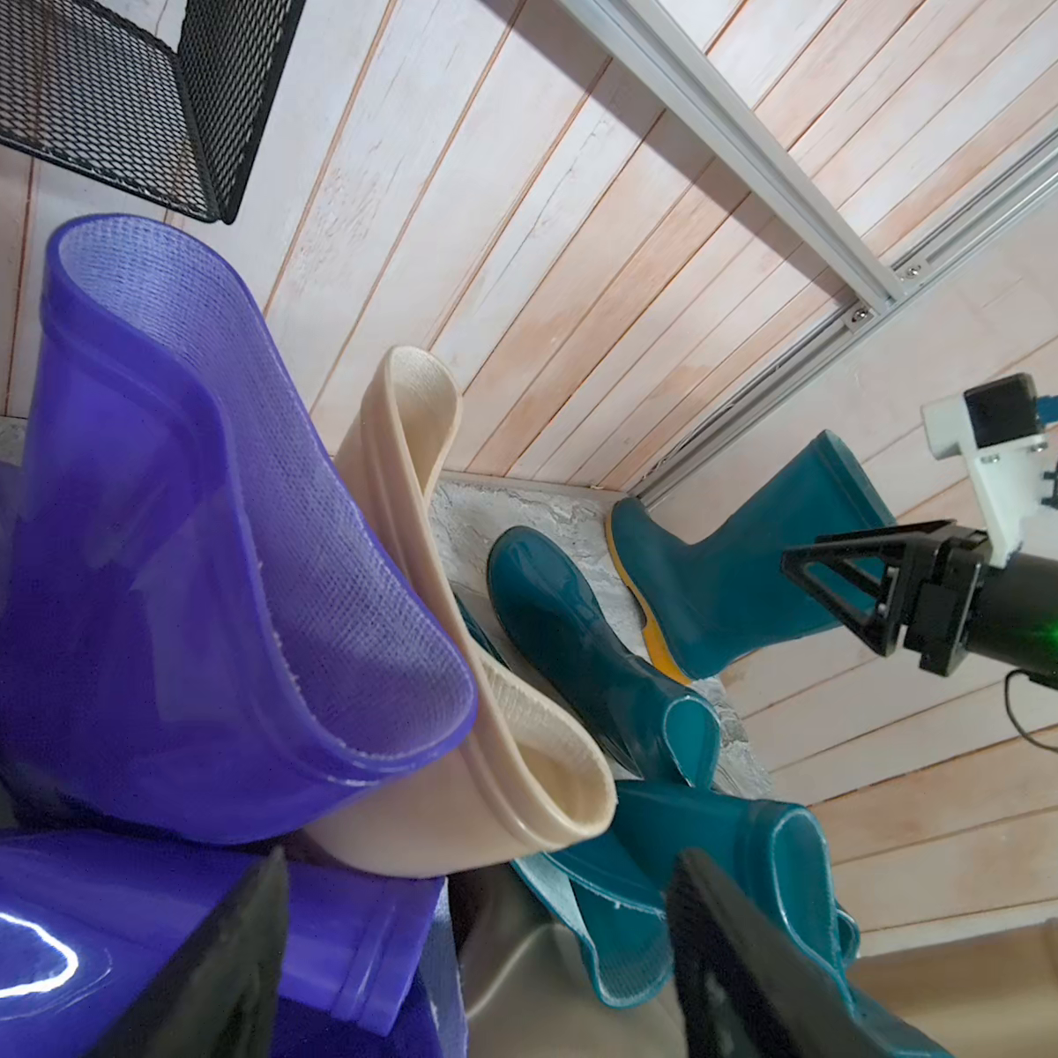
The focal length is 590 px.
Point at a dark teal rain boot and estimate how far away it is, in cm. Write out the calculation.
Location: (719, 600)
Endpoints: (637, 599), (883, 504)
Apparent span = √((883 − 637)² + (599 − 504)²) = 264 px
Actual span ≈ 25.9 cm
Depth = focal length × actual span ÷ apparent span = 590 × 25.9 ÷ 264 = 57.9 cm
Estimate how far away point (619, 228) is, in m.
0.481
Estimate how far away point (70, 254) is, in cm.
14.3
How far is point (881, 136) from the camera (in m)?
0.501
